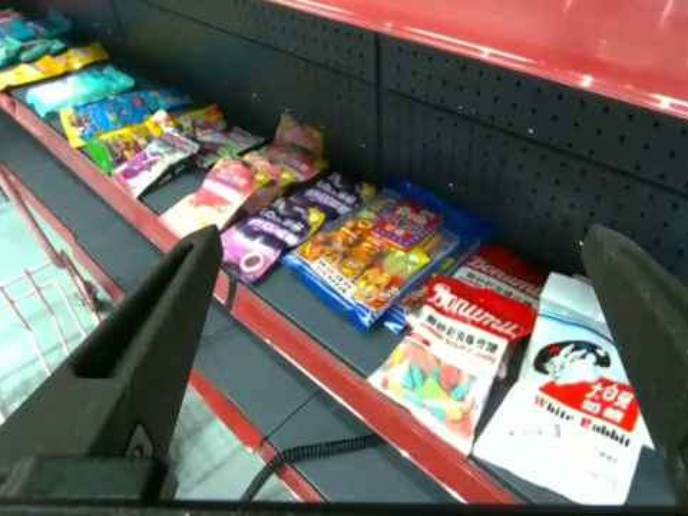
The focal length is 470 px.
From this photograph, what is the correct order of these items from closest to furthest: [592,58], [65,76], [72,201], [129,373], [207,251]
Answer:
[129,373] < [207,251] < [592,58] < [65,76] < [72,201]

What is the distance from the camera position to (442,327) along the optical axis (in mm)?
500

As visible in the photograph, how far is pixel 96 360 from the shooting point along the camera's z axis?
85 mm

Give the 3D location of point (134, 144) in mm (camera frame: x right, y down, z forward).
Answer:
(-374, -204, 863)

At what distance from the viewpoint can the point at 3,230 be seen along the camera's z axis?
154.3 cm

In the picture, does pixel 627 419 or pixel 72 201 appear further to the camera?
pixel 72 201

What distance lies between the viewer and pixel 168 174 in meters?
0.80

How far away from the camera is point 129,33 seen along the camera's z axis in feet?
3.58

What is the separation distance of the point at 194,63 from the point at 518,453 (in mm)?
906

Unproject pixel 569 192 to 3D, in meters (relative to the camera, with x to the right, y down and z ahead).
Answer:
(0.263, -0.075, 0.538)

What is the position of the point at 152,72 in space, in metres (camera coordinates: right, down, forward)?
(-0.439, -0.428, 1.109)

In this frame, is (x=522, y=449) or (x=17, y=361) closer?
(x=522, y=449)

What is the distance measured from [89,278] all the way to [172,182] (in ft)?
2.20

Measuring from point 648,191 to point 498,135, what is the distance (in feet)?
0.58

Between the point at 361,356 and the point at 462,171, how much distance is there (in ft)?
0.94

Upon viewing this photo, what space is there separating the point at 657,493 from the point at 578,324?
0.16 meters

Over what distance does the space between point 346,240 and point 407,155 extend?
0.555 feet

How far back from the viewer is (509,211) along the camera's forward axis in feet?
2.01

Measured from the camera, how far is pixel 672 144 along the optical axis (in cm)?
43.5

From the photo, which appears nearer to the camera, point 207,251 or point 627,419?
point 207,251

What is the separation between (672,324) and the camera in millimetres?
88

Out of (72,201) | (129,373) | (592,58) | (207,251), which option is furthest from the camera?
(72,201)

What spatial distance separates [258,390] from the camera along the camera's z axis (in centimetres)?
94.3
